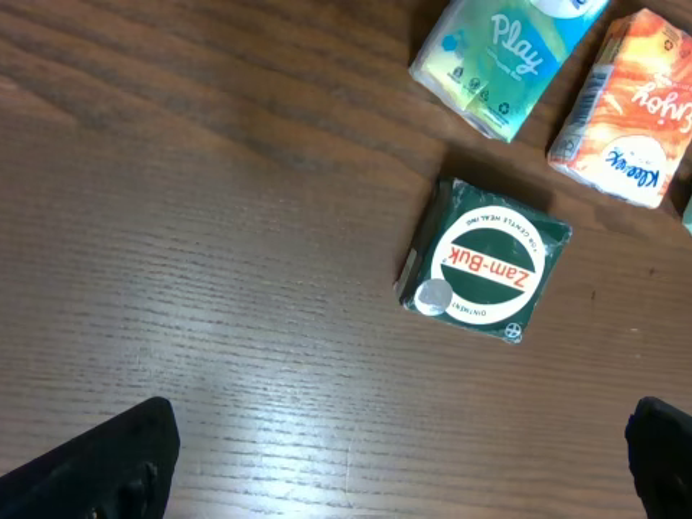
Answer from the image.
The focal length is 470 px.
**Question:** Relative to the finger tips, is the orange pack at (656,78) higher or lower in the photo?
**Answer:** Higher.

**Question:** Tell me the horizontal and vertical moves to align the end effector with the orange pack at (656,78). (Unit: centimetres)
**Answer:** Right by 11.3 centimetres / up by 5.5 centimetres.

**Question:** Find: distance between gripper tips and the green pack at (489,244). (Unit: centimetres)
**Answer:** 12.5 centimetres.

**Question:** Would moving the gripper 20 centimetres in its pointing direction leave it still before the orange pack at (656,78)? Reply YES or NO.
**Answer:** NO.

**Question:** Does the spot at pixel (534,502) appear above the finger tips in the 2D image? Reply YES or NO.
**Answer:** NO.

